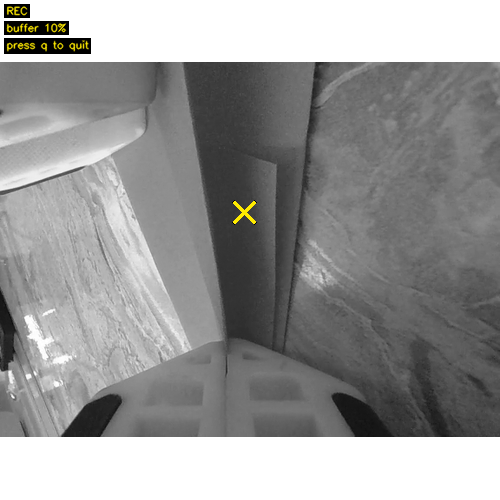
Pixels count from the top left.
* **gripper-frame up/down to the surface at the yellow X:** Up by 1.6 inches
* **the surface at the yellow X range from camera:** 3.1 inches
